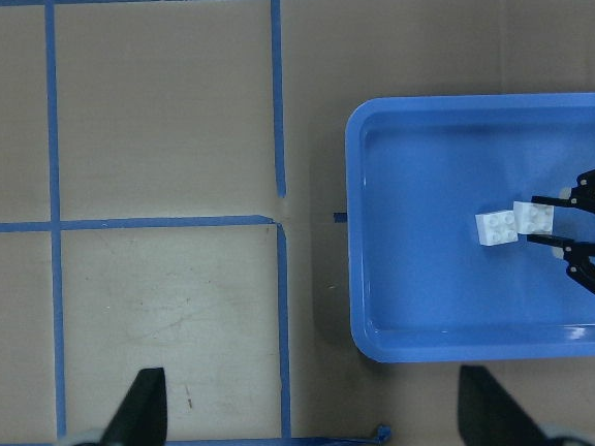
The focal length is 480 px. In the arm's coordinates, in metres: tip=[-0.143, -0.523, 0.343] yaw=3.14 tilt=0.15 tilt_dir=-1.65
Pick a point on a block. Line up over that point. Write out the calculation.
Block: pixel (496, 226)
Going straight down, the gripper lands at: (288, 264)
Offset right in the picture ≈ 0.212 m
Offset up in the picture ≈ 0.037 m
Picture right, in the arm's axes = (cos(yaw), sin(yaw)) = (cos(3.14), sin(3.14)) = (-1.000, 0.002)
Picture up, in the arm's axes = (-sin(yaw), cos(yaw)) = (-0.002, -1.000)
Move = offset right * picture right + offset up * picture up = 0.212 * (-1.000, 0.002) + 0.037 * (-0.002, -1.000) = (-0.212, -0.037) m
New position = tip + move = (-0.143, -0.523) + (-0.212, -0.037) = (-0.355, -0.560) m
Distance to move = sqrt((-0.212)^2 + (-0.037)^2) = 0.215 m
Lined up before the move (within 0.02 m)? 0.215 >= 0.02, so no
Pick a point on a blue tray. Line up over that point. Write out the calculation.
Blue tray: pixel (434, 161)
Going straight down, the gripper lands at: (288, 264)
Offset right in the picture ≈ 0.157 m
Offset up in the picture ≈ 0.107 m
Picture right, in the arm's axes = (cos(yaw), sin(yaw)) = (cos(3.14), sin(3.14)) = (-1.000, 0.002)
Picture up, in the arm's axes = (-sin(yaw), cos(yaw)) = (-0.002, -1.000)
Move = offset right * picture right + offset up * picture up = 0.157 * (-1.000, 0.002) + 0.107 * (-0.002, -1.000) = (-0.157, -0.107) m
New position = tip + move = (-0.143, -0.523) + (-0.157, -0.107) = (-0.300, -0.630) m
Distance to move = sqrt((-0.157)^2 + (-0.107)^2) = 0.190 m
Lined up before the move (within 0.02 m)? 0.190 >= 0.02, so no
